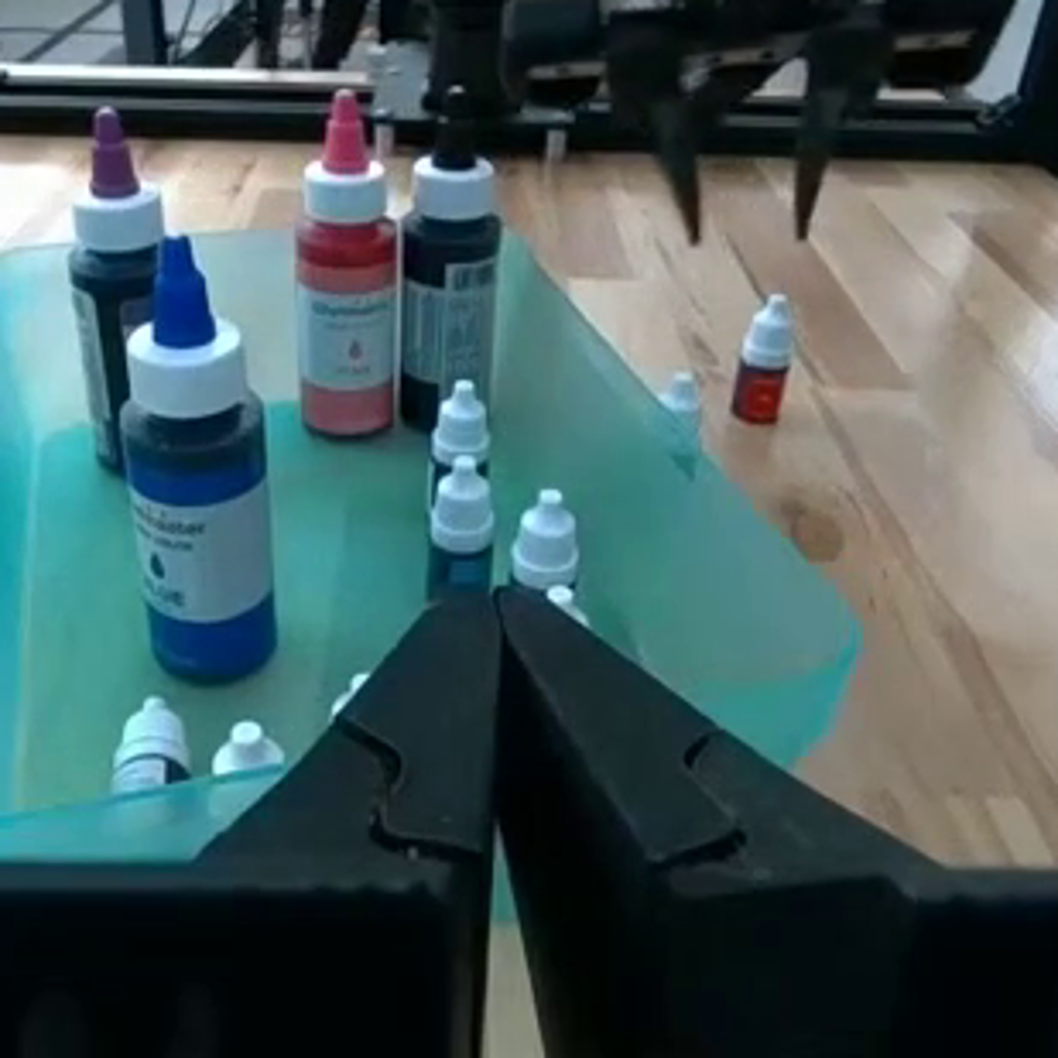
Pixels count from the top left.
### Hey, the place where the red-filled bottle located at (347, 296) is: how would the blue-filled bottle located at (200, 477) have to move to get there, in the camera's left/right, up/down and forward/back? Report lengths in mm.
right by 28, up by 58, forward by 116

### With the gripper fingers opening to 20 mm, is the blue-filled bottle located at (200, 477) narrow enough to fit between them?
no

